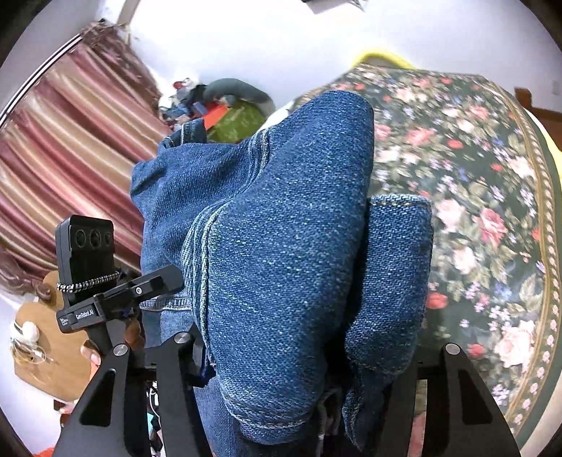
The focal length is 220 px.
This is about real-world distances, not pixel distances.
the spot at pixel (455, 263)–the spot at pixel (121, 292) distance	35.6 cm.
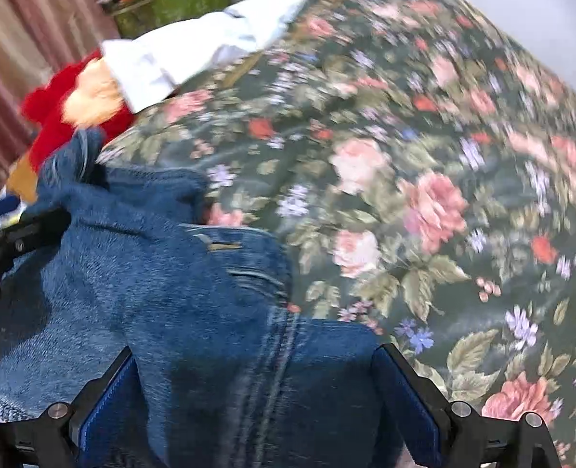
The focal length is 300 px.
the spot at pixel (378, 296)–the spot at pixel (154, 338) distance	14.5 cm.
